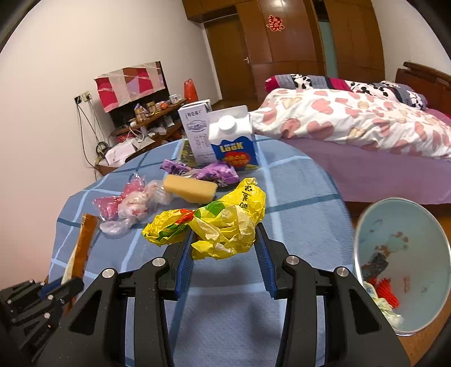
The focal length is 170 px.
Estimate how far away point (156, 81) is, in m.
1.665
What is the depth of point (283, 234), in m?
0.190
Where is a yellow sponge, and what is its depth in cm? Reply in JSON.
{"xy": [193, 190], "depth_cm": 26.2}
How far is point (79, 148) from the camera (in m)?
1.103
